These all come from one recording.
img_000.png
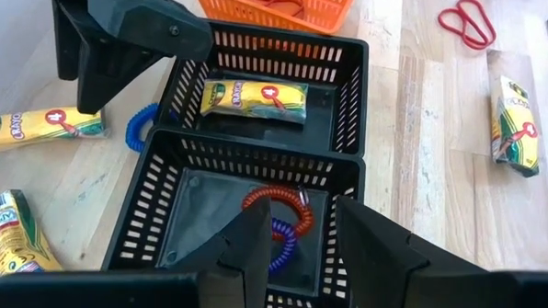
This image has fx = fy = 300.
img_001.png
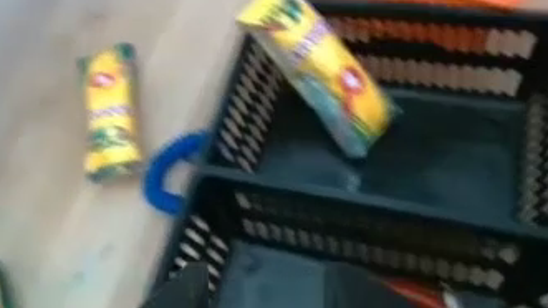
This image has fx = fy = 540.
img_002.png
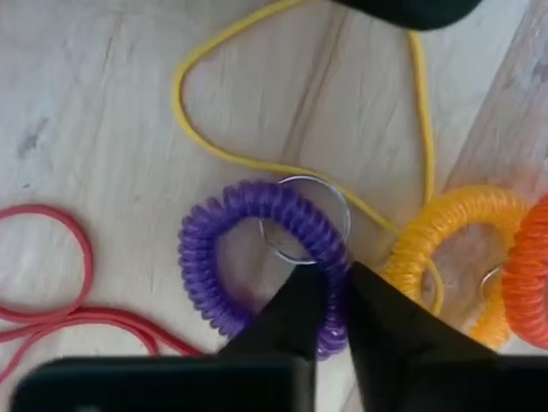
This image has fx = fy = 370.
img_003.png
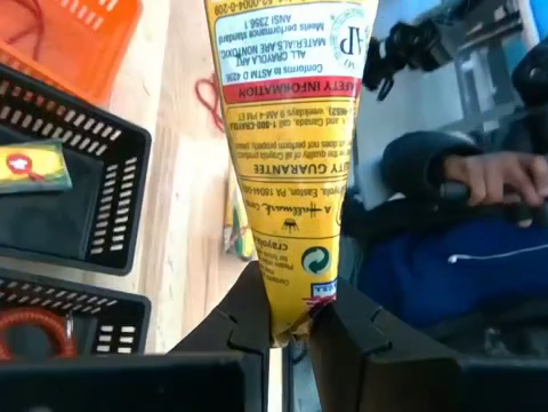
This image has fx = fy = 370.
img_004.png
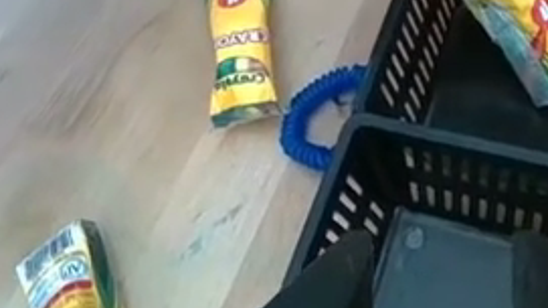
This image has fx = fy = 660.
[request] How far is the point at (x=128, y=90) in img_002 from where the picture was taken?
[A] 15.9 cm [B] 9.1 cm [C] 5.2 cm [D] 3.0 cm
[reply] [B] 9.1 cm
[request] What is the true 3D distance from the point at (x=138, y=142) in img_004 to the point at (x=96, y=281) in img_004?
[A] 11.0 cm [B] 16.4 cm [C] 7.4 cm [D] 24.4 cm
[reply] [C] 7.4 cm
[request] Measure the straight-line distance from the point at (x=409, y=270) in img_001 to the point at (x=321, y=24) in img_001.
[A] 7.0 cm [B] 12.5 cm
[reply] [B] 12.5 cm
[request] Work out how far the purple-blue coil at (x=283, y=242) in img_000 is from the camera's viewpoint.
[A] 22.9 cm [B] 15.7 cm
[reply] [A] 22.9 cm
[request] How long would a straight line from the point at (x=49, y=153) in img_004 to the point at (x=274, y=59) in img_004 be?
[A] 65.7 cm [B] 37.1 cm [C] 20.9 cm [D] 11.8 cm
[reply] [D] 11.8 cm
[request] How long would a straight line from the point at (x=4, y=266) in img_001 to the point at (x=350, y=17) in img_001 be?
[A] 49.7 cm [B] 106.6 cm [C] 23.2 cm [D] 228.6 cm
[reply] [C] 23.2 cm
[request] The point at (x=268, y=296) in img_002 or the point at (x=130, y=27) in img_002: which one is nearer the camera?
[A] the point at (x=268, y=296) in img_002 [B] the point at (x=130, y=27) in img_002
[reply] [B] the point at (x=130, y=27) in img_002
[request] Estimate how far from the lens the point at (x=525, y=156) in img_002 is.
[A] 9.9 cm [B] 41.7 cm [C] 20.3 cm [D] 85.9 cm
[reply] [A] 9.9 cm
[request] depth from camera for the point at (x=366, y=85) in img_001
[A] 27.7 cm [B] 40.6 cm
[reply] [A] 27.7 cm
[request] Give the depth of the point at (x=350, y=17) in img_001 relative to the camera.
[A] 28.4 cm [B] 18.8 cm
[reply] [A] 28.4 cm
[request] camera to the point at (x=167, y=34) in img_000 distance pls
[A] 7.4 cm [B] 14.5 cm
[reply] [B] 14.5 cm
